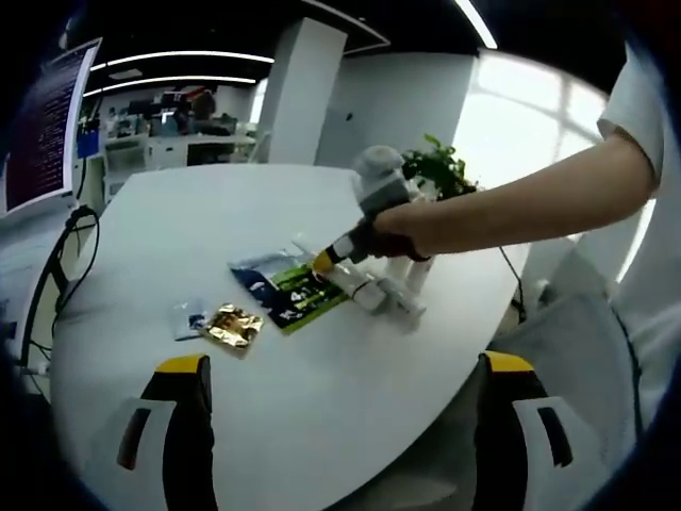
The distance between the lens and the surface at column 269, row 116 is 2.45 m.
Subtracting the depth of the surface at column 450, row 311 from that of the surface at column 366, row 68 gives 2.35 m.
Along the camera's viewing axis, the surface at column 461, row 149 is 2.18 m out.
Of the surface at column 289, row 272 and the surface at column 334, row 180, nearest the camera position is the surface at column 289, row 272.
